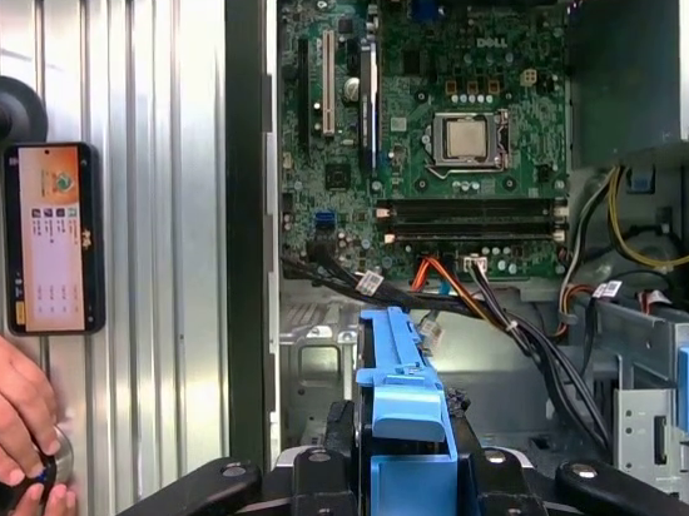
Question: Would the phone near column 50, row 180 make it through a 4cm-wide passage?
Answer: No.

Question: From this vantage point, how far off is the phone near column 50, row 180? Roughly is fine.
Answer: 42cm.

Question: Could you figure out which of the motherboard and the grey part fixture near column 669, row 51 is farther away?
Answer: The motherboard.

